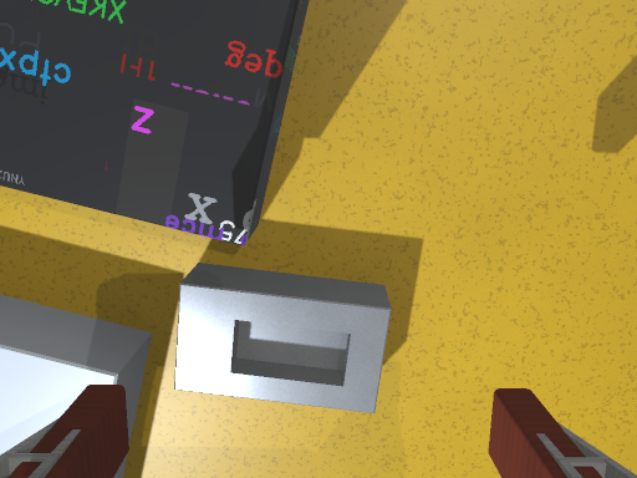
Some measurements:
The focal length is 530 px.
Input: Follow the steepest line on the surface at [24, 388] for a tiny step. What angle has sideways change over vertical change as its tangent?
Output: Roughly 90 deg
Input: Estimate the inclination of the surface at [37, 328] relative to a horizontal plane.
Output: Roughly 90 deg
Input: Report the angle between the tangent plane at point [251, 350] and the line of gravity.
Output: Roughly 90 deg
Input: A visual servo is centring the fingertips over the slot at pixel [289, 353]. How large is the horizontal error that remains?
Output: Roughly 1.4 centimetres
